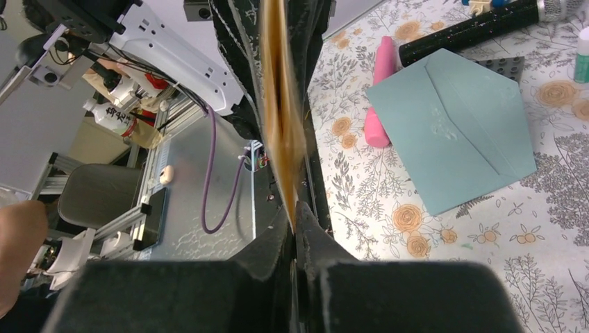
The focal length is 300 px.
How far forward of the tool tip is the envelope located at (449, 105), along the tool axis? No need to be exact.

25 cm

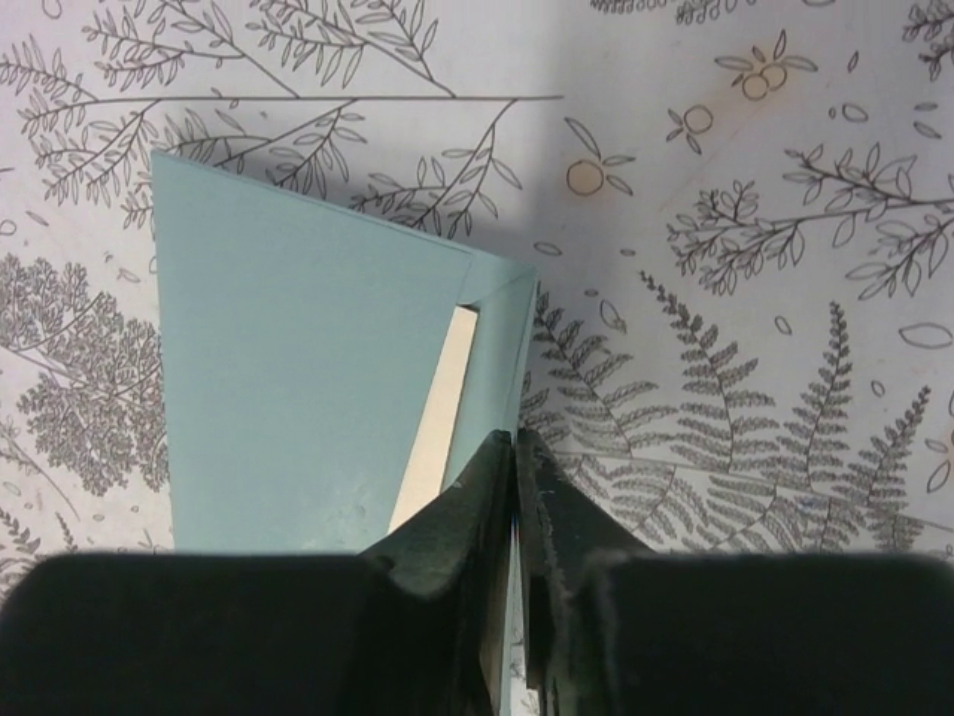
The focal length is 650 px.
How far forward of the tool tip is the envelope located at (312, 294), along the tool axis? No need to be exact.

5 cm

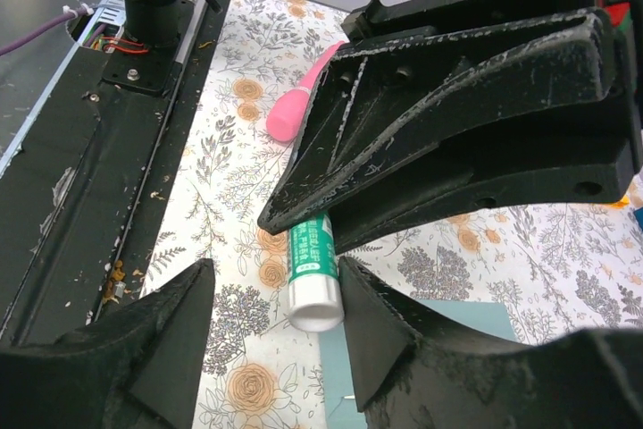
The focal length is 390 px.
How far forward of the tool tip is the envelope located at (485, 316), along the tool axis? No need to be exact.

10 cm

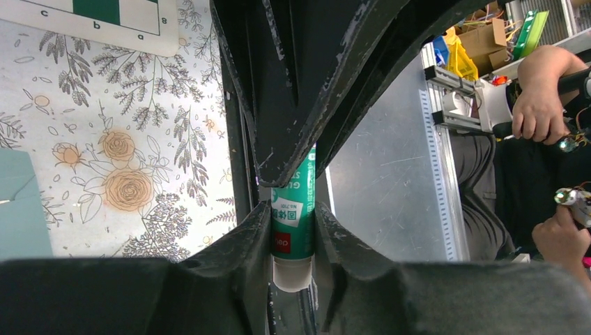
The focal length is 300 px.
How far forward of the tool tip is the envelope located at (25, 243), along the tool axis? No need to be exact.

2 cm

